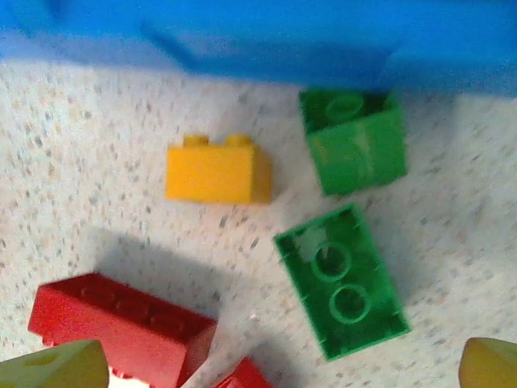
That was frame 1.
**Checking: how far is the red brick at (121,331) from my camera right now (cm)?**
14.3 centimetres.

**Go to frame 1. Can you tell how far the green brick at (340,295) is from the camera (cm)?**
13.9 centimetres.

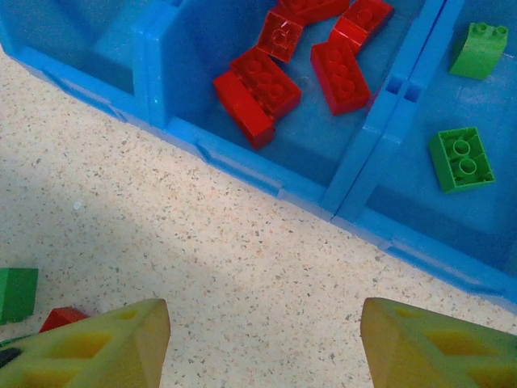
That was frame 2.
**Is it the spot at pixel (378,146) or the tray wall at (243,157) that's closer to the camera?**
The spot at pixel (378,146).

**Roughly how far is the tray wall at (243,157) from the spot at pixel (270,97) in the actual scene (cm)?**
7.5 centimetres.

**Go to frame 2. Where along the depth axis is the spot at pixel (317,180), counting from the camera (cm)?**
27.3 centimetres.

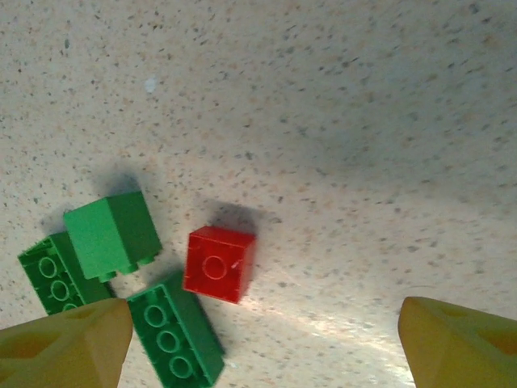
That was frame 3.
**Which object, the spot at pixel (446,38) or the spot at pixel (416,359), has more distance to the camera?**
The spot at pixel (446,38).

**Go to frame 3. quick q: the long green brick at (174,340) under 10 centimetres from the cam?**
No.

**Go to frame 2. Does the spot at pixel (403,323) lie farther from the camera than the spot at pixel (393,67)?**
No.

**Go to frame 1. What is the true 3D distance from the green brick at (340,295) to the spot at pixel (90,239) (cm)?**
11.6 centimetres.

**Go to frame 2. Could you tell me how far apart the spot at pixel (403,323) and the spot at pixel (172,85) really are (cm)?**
20.8 centimetres.

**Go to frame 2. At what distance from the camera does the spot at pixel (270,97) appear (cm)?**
27.1 centimetres.

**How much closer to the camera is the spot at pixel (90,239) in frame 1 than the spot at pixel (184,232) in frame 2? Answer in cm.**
9.2 centimetres.

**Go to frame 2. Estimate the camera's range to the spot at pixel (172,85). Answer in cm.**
22.3 centimetres.

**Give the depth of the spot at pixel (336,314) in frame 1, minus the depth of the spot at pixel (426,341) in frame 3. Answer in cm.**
5.6 centimetres.

